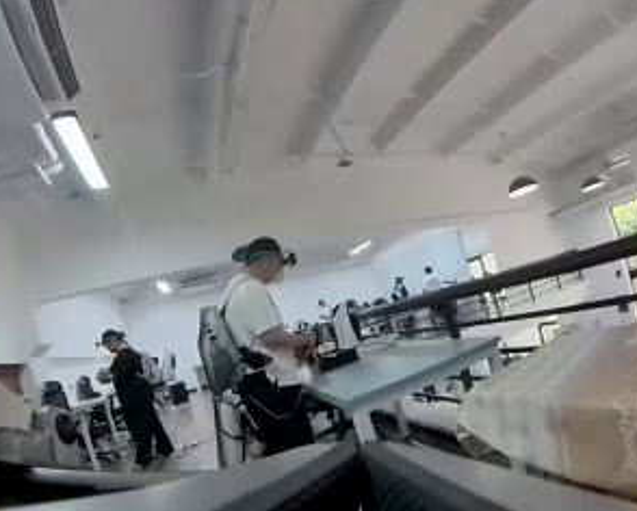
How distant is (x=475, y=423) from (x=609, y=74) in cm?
595.2

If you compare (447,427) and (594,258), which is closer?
(594,258)

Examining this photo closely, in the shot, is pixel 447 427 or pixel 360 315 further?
pixel 360 315

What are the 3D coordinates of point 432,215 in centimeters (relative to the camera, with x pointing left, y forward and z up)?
(-194.9, 546.2, 71.5)

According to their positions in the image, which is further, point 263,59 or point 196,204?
point 196,204

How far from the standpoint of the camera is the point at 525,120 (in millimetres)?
4857

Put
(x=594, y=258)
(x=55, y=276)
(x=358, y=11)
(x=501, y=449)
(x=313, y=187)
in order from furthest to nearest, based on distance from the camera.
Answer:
(x=313, y=187)
(x=55, y=276)
(x=358, y=11)
(x=594, y=258)
(x=501, y=449)

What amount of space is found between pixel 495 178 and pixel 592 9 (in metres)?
3.60

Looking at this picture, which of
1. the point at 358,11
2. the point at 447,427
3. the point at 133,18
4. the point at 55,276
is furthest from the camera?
the point at 55,276

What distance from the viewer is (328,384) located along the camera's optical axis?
1.43 meters

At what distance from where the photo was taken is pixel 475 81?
408.3 cm

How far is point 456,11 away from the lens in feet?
9.67

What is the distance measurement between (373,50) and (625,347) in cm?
343.0

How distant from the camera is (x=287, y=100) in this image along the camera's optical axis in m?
3.86

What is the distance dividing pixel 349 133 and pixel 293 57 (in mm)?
1866

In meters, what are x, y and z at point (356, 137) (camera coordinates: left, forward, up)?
(-0.569, 5.050, 1.866)

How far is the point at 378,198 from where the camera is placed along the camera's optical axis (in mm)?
5307

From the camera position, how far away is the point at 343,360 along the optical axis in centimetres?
184.3

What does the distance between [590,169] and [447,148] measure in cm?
346.4

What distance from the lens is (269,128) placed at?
168.74 inches

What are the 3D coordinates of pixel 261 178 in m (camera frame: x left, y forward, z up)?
(0.853, 4.848, 1.135)

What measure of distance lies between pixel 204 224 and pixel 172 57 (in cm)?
225.3

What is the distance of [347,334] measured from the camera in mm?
2588
